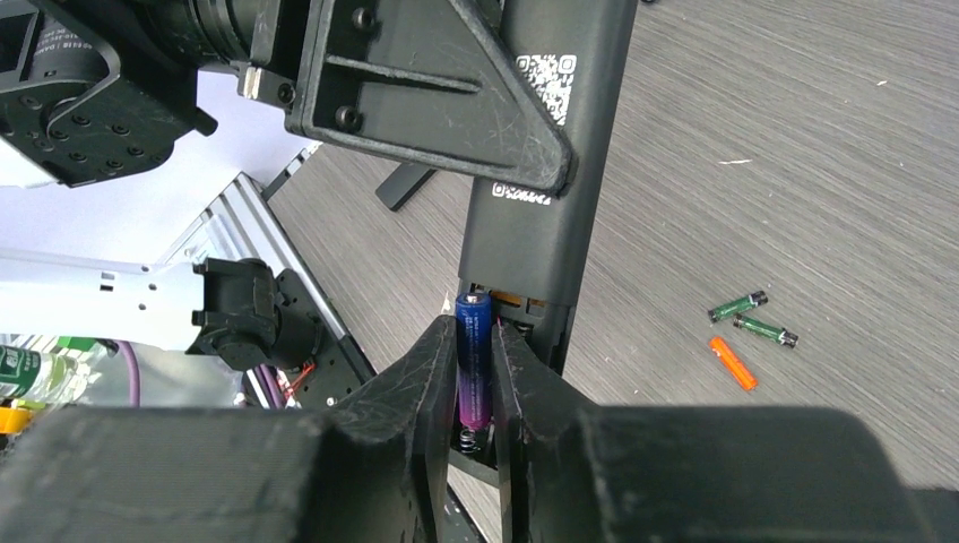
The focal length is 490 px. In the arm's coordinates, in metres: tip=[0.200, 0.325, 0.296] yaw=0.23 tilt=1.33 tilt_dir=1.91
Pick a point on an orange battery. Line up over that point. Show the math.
Orange battery: at (734, 364)
Spot straight below the gripper: (624, 429)
Error right in the picture ≈ 0.086 m
Error up in the picture ≈ 0.040 m
Picture right, in the arm's axes = (cos(yaw), sin(yaw)) = (cos(0.23), sin(0.23)) = (0.974, 0.228)
Picture up, in the arm's axes = (-sin(yaw), cos(yaw)) = (-0.228, 0.974)
Move = error right × picture right + error up × picture up = 0.086 × (0.974, 0.228) + 0.040 × (-0.228, 0.974) = (0.075, 0.059) m
Target = tip + move = (0.200, 0.325) + (0.075, 0.059) = (0.275, 0.384) m
Length of the move = √(0.075² + 0.059²) = 0.095 m
Lined up to begin with (within 0.02 m)? 0.095 ≥ 0.02, so no
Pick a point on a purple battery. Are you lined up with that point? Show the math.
Purple battery: at (474, 302)
Spot straight below the gripper: (624, 429)
Error right in the picture ≈ 0.007 m (as if seen from straight overhead; perspective puts the point's pixel left of the landing spot)
Error up in the picture ≈ 0.004 m
Picture right, in the arm's axes = (cos(yaw), sin(yaw)) = (cos(0.23), sin(0.23)) = (0.974, 0.228)
Picture up, in the arm's axes = (-sin(yaw), cos(yaw)) = (-0.228, 0.974)
Move = error right × picture right + error up × picture up = 0.007 × (0.974, 0.228) + 0.004 × (-0.228, 0.974) = (0.006, 0.005) m
Target = tip + move = (0.200, 0.325) + (0.006, 0.005) = (0.206, 0.330) m
Length of the move = √(0.006² + 0.005²) = 0.008 m
Lined up (within 0.02 m)? 0.008 < 0.02, so yes
